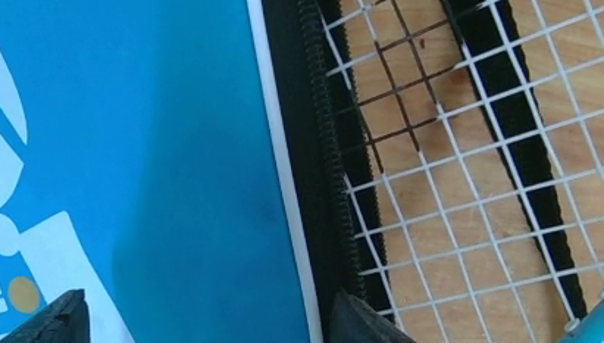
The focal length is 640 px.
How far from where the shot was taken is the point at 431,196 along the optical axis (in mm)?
206

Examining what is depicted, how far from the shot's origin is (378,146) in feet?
0.671

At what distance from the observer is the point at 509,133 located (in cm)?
20.4

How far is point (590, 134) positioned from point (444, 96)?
0.044m

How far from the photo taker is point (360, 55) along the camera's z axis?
20.1 centimetres

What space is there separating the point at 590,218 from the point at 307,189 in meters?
0.097

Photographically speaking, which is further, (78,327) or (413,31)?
(413,31)

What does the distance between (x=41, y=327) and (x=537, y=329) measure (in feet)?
0.528

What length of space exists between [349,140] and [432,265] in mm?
49

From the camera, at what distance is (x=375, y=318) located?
0.420 ft

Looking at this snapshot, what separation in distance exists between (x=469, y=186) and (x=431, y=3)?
5.6 centimetres

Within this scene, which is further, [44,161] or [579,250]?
[579,250]

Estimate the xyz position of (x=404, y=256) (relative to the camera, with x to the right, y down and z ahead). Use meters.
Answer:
(0.032, 0.028, 0.209)

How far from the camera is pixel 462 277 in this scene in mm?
210

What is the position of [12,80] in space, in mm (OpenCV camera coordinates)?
(-80, -25, 169)

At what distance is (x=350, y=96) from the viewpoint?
0.664ft

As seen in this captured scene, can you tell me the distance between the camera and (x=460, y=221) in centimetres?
20.7

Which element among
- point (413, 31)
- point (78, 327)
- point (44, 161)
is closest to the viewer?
point (78, 327)

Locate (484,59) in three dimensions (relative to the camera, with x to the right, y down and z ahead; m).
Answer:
(0.053, -0.033, 0.202)

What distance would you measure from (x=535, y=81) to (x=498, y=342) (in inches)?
3.25

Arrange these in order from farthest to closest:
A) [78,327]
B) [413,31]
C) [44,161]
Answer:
[413,31] → [44,161] → [78,327]

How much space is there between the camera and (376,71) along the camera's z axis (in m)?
0.202
